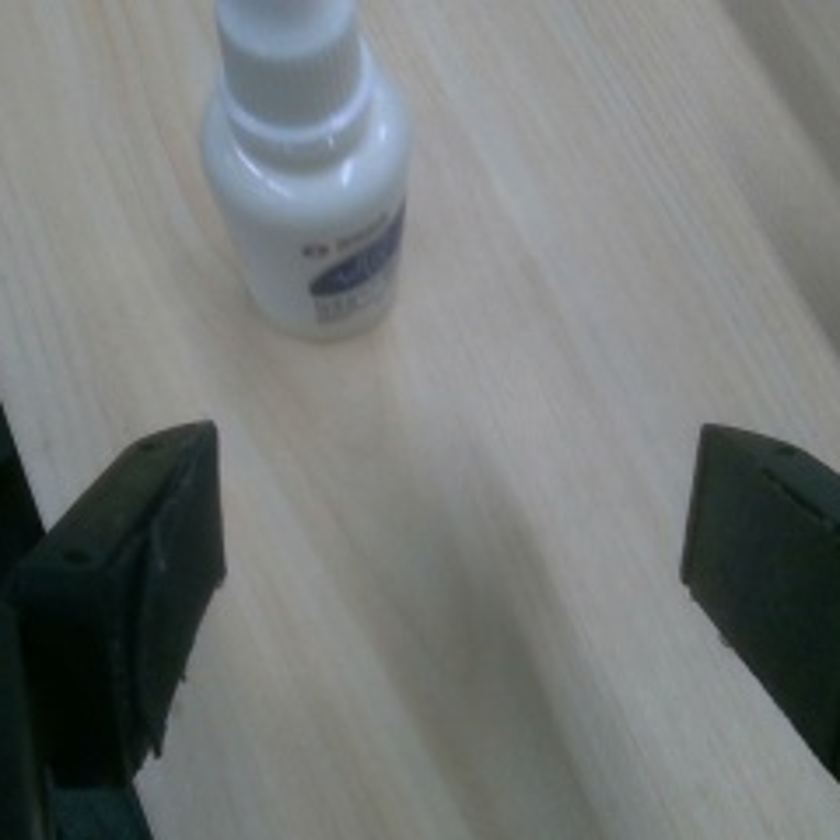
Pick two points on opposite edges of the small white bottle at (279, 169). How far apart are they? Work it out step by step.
Actual size ≈ 2.9 cm
Edges: (208, 169), (404, 169)
Size in the image = 404 - 208 = 196 px
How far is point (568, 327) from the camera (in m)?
0.15
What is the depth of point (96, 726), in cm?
6.8
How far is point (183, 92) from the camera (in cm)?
16.6
